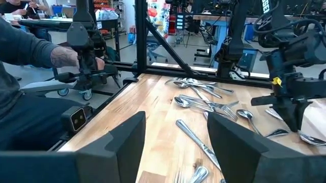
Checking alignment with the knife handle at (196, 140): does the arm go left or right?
Right
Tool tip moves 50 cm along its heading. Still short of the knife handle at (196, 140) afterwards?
Nope
